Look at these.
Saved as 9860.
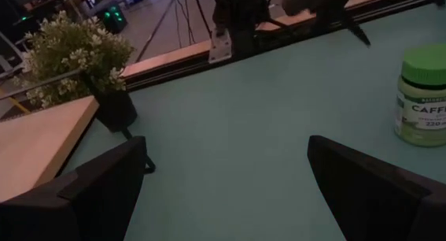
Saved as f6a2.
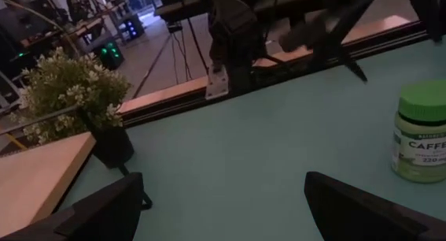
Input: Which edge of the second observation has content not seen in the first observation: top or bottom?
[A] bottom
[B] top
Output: B
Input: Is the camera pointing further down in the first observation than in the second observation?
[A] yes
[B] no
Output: A
